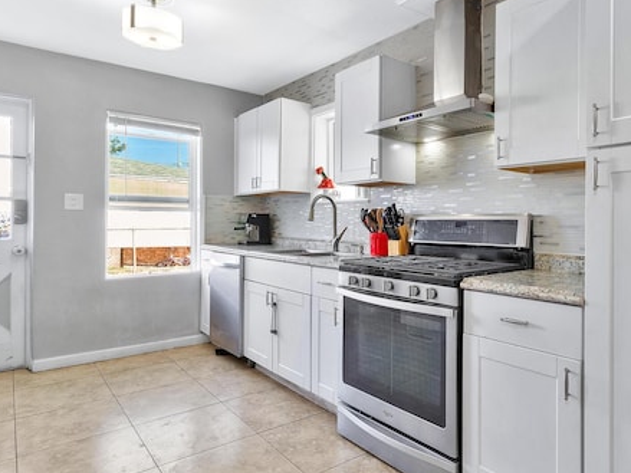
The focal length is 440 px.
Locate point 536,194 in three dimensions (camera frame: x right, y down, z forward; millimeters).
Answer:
(1123, -212, 2154)

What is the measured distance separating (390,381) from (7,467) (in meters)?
1.82

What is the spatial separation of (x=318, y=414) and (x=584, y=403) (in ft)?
5.26

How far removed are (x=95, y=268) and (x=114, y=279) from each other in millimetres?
174

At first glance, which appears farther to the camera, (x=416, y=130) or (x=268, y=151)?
(x=268, y=151)

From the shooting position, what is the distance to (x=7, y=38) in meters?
3.29

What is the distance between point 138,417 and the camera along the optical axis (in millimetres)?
2673

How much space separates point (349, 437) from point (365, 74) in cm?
213

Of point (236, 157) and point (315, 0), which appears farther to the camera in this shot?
point (236, 157)

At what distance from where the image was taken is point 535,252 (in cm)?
215

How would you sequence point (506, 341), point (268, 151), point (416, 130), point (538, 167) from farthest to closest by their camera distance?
1. point (268, 151)
2. point (416, 130)
3. point (538, 167)
4. point (506, 341)

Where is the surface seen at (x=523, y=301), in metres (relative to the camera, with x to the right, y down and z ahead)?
(0.76, 0.24, 1.56)

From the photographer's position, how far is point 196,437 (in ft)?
7.89

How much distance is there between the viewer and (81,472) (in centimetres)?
212

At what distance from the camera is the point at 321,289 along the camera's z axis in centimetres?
261

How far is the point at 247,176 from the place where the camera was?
4142 mm

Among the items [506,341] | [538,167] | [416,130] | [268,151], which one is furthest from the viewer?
[268,151]

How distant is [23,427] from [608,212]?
3.05 metres

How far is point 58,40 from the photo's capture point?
331 cm

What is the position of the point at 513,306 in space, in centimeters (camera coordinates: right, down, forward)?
(74, 26, 159)

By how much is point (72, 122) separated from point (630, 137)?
3.76 meters

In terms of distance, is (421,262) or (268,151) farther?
(268,151)

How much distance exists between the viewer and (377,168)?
270 centimetres
